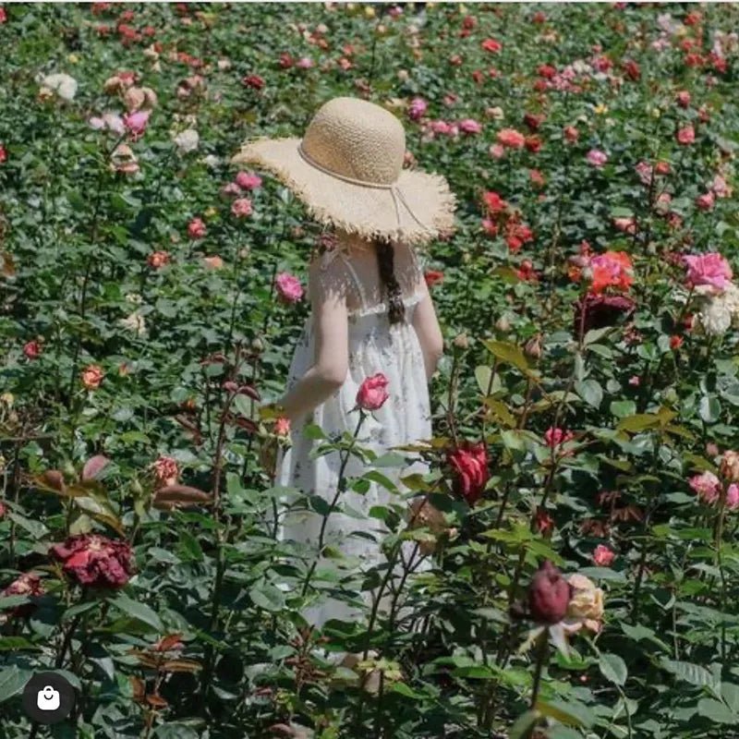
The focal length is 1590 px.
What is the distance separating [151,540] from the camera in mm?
2695

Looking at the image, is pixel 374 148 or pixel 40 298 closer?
pixel 374 148

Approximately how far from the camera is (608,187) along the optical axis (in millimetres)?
5789

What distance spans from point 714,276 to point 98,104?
150 inches

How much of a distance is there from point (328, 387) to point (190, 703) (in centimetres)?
82

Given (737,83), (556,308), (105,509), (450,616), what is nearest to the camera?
(105,509)

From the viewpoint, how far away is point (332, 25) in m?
8.55

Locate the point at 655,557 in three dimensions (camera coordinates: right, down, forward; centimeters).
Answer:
(53, 35, 294)

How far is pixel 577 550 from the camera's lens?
9.55 feet

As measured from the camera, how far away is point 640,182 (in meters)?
5.53

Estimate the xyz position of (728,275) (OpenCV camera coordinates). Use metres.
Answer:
(0.67, -0.18, 2.99)

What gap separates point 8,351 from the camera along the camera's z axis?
152 inches

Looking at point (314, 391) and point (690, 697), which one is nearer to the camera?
point (690, 697)

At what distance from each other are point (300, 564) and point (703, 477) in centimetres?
69

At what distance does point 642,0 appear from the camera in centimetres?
898

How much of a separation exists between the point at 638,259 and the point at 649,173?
0.58 m

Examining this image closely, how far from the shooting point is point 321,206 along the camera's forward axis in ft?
9.91

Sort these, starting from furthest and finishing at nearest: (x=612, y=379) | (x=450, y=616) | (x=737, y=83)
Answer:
(x=737, y=83) > (x=612, y=379) > (x=450, y=616)

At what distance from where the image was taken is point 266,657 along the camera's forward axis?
2.34 m

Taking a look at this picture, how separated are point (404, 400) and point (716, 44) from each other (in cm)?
641

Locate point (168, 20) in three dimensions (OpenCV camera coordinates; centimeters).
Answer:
(-101, -176, 804)

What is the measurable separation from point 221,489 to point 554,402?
3.41 feet

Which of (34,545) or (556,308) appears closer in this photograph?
(34,545)
